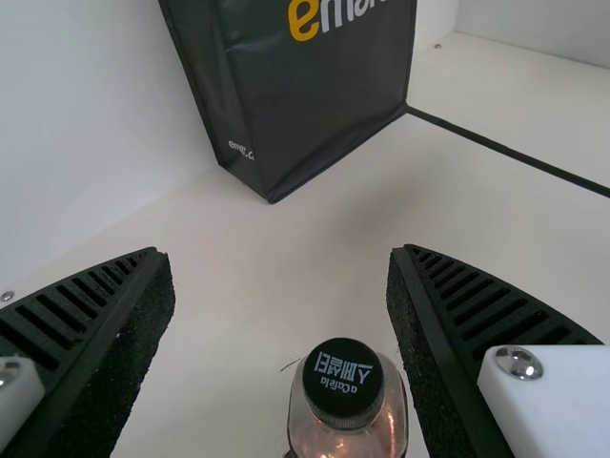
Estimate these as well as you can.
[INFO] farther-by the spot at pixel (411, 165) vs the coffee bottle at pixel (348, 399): 35 centimetres.
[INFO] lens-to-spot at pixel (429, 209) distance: 45 centimetres.
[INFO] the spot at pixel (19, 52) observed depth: 35 centimetres.
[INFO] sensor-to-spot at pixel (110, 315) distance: 9 centimetres.
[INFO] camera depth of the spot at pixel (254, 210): 49 centimetres.
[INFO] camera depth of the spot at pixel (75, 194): 45 centimetres.
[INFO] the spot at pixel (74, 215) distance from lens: 47 centimetres.
